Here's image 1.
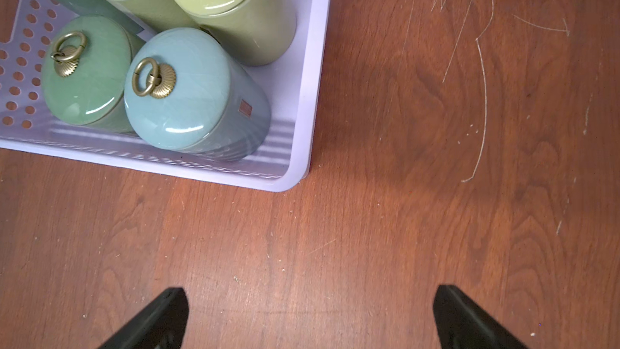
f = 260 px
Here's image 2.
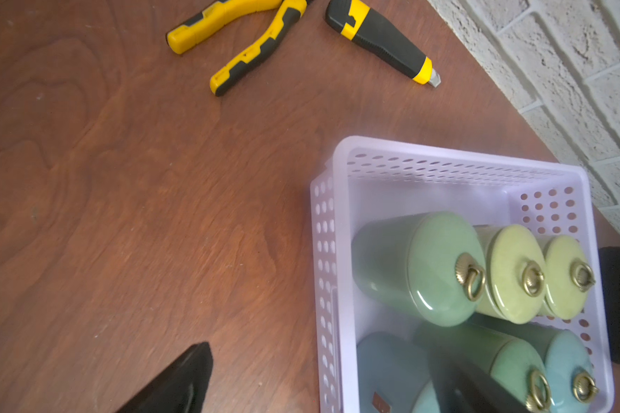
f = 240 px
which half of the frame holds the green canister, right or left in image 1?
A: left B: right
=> A
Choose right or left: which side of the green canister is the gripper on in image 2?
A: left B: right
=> A
